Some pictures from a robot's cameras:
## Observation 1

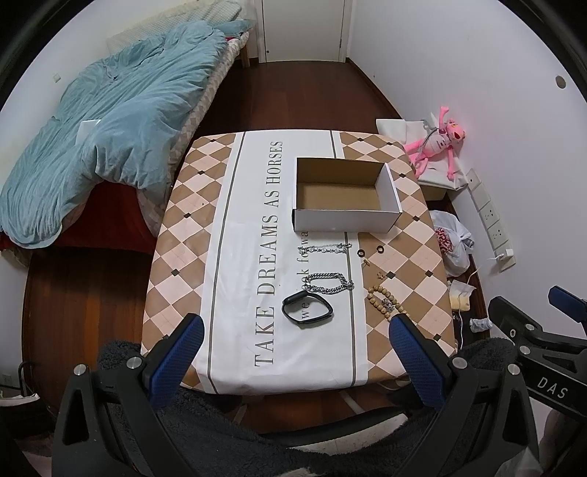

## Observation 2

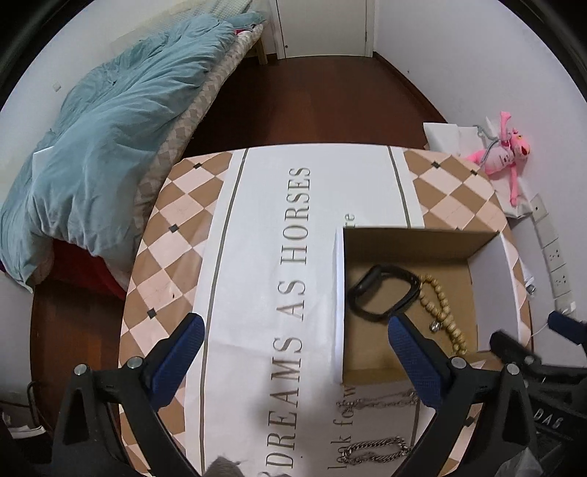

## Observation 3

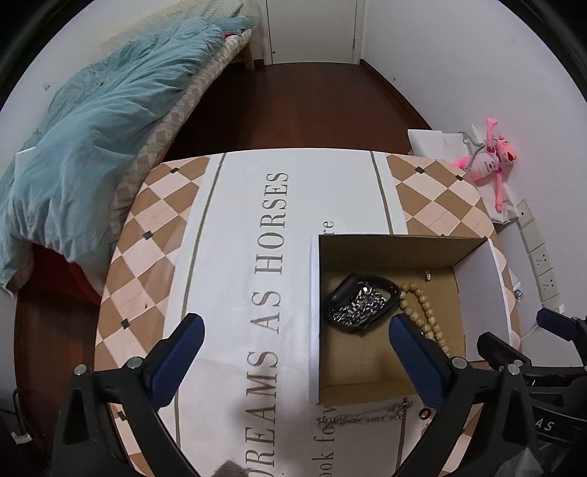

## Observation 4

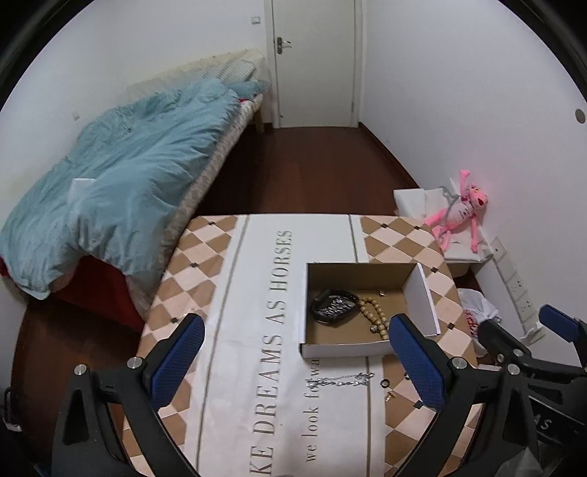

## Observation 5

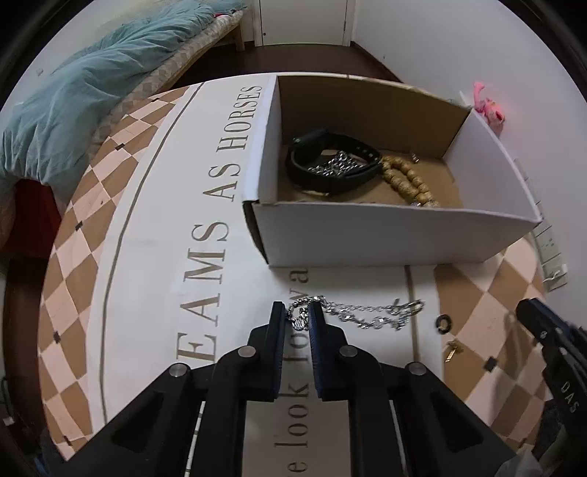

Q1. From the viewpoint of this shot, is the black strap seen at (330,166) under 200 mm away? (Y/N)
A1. Y

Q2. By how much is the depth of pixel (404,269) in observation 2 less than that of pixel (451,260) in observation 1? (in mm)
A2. 492 mm

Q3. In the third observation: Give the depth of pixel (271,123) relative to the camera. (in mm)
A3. 1089 mm

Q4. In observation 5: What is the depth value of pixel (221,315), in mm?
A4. 129 mm

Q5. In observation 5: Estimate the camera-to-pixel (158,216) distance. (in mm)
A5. 159 mm

